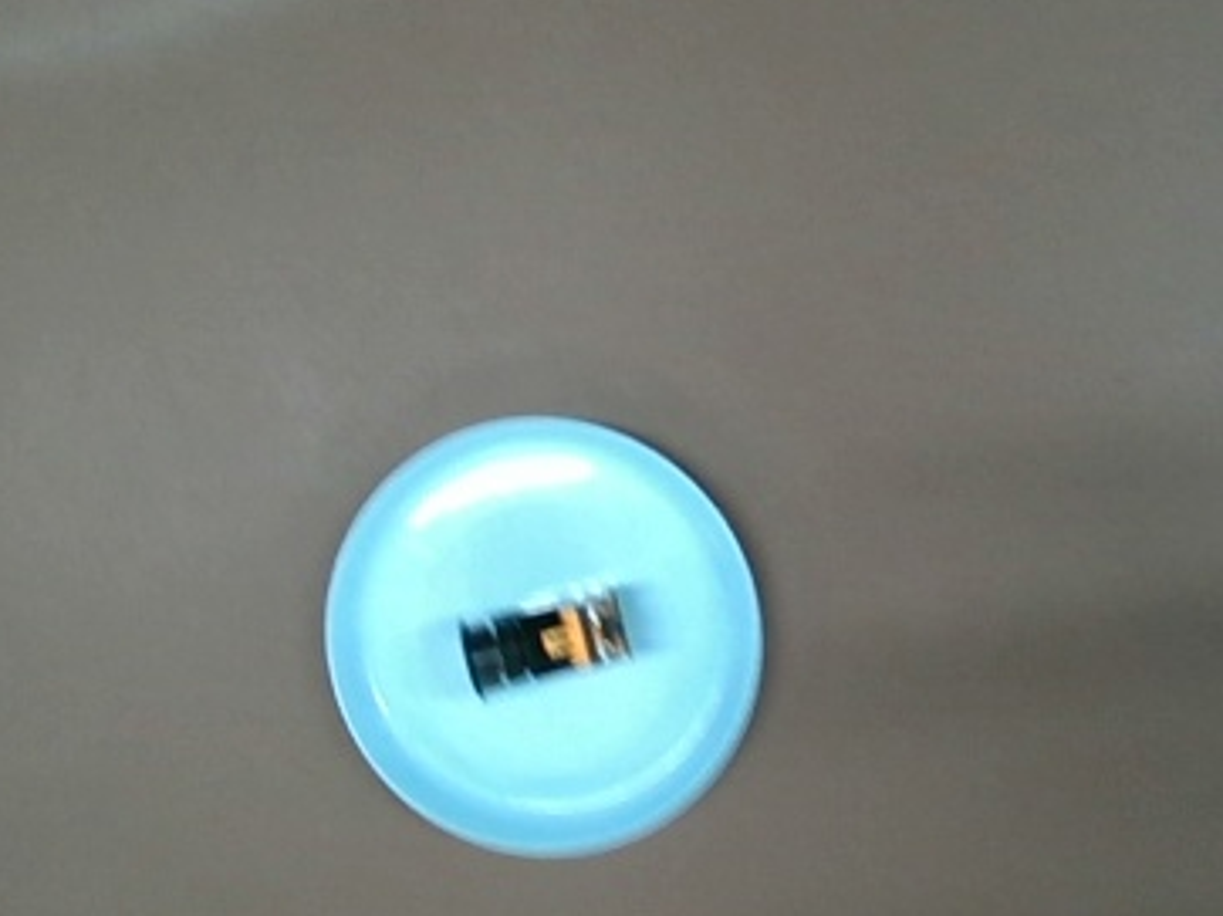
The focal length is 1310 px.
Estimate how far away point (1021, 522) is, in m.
0.550
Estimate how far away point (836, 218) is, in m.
0.549
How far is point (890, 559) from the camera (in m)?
0.556
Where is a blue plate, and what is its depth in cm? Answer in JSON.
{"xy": [525, 515], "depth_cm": 56.1}
